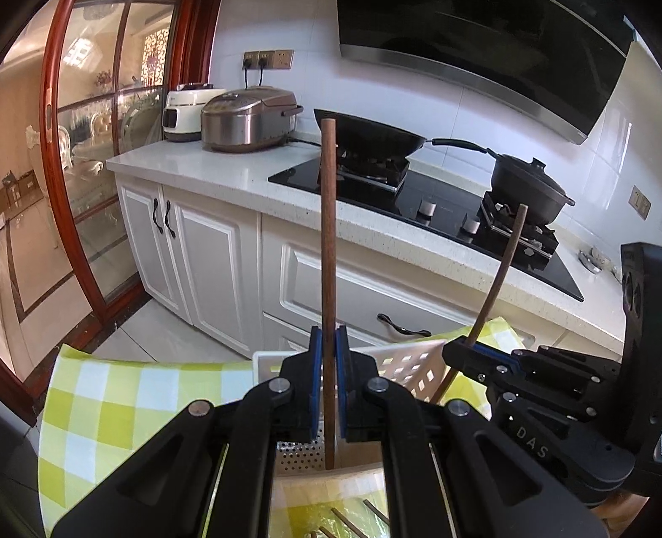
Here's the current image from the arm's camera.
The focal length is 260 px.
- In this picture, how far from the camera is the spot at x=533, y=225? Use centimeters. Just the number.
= 51
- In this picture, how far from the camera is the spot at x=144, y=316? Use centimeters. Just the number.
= 108
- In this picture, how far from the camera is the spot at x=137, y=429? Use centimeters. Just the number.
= 19
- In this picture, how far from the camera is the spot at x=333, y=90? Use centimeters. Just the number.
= 83
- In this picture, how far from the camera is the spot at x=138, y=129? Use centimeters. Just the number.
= 86
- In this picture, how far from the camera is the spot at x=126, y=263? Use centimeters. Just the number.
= 110
